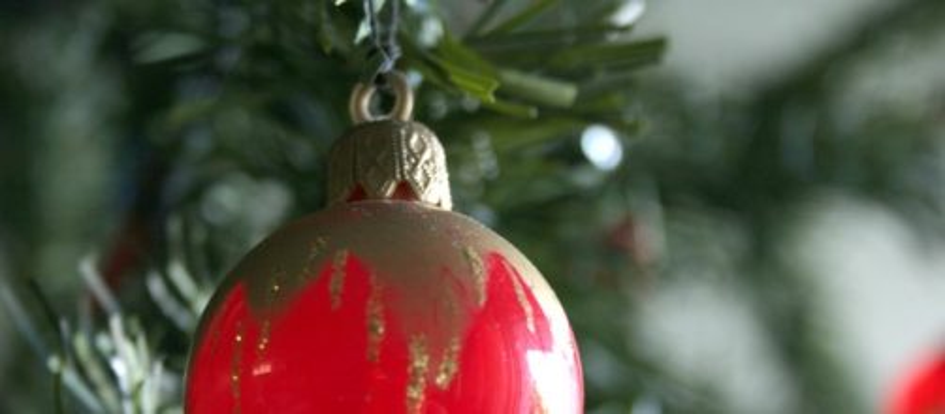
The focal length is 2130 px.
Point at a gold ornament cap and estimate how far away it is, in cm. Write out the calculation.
Position in the image: (388, 153)
Edges: (349, 108), (441, 207)
Size in pixels = √((441 − 349)² + (207 − 108)²) = 135 px
Actual size ≈ 2.0 cm
Depth = focal length × actual size / size in pixels = 2130 × 2.0 / 135 = 31.6 cm
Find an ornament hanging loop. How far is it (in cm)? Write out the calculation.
Position in the image: (369, 93)
Edges: (349, 108), (413, 93)
Size in pixels = √((413 − 349)² + (108 − 93)²) = 66 px
Actual size ≈ 1.0 cm
Depth = focal length × actual size / size in pixels = 2130 × 1.0 / 66 = 32.3 cm
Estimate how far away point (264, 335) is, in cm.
28.5
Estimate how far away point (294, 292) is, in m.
0.29
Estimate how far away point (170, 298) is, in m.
0.37
